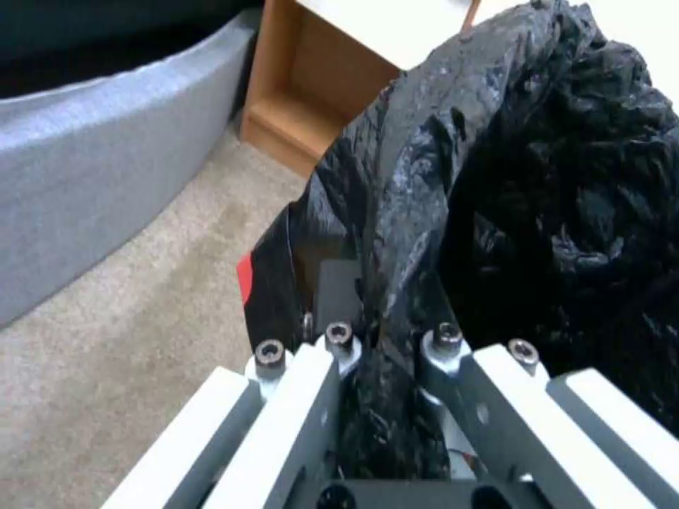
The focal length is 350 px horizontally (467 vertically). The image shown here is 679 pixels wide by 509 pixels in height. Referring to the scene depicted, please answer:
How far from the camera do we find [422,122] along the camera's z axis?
0.386ft

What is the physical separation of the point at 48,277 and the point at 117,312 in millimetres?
78

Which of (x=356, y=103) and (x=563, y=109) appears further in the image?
(x=356, y=103)

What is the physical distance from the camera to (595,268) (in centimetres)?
19.5

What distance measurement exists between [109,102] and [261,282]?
34.7 centimetres

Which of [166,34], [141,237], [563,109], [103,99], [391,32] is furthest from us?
[391,32]

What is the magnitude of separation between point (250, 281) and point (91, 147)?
0.32 meters

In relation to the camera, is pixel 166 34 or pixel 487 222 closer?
pixel 487 222

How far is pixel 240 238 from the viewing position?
63.4cm

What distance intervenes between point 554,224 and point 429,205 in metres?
0.13

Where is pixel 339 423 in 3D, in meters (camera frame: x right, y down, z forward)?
(0.000, 0.036, 0.098)

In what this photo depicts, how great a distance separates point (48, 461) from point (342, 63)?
93.6 centimetres

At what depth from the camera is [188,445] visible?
0.07 m

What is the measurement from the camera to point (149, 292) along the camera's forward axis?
1.598 ft

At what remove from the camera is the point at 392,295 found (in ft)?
0.33

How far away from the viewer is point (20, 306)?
1.259 ft

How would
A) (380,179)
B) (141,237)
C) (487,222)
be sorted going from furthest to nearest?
(141,237) → (487,222) → (380,179)

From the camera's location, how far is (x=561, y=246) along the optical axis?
200 mm

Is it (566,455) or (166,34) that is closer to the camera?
(566,455)

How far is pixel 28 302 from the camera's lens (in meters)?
0.39

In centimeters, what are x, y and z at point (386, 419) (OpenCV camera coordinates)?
(1.2, 3.3, 9.1)

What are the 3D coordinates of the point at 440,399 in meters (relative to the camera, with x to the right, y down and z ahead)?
(0.028, 0.030, 0.095)

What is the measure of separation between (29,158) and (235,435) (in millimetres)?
367
